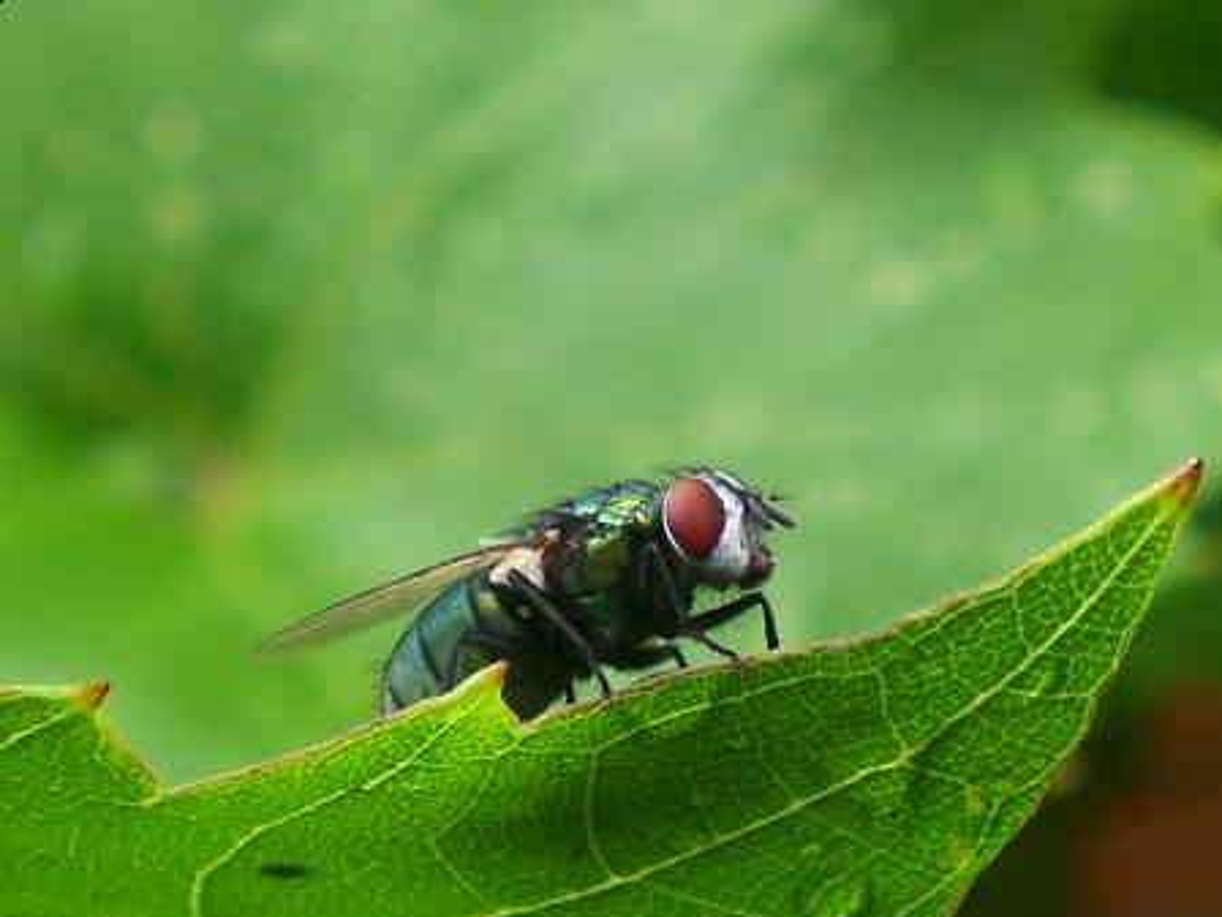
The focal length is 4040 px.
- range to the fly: 2.9 inches
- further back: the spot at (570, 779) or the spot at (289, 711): the spot at (289, 711)
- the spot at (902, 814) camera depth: 2.2 inches
